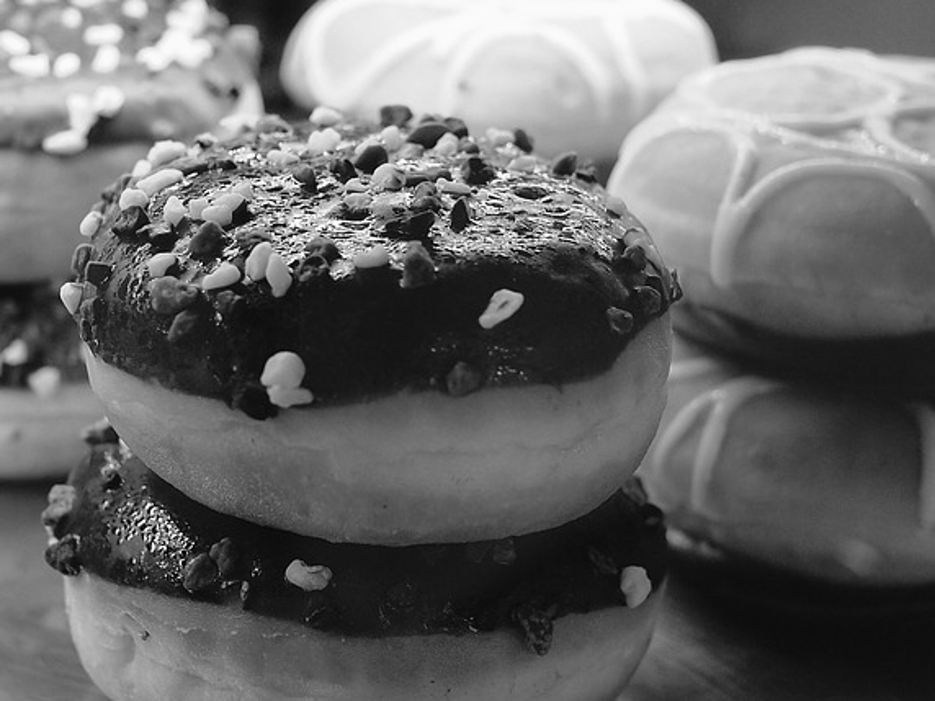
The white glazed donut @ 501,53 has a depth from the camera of 41.8 cm.
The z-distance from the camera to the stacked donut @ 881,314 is 31.7 cm.
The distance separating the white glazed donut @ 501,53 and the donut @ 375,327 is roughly 16.4 cm.
